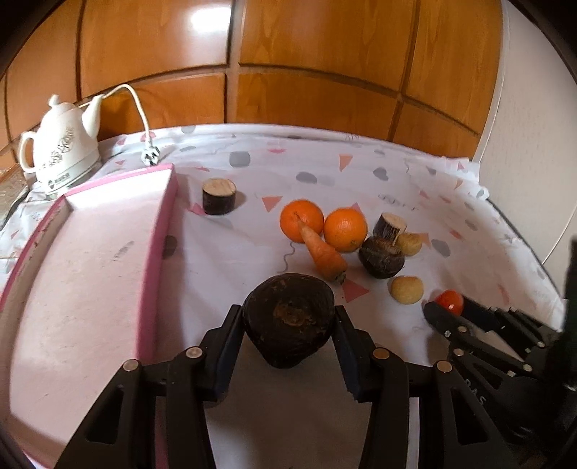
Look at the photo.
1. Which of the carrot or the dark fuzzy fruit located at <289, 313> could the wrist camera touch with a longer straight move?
the carrot
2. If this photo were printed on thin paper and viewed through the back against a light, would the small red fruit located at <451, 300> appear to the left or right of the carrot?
left
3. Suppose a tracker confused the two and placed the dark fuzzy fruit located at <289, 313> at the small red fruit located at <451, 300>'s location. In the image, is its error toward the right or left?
right
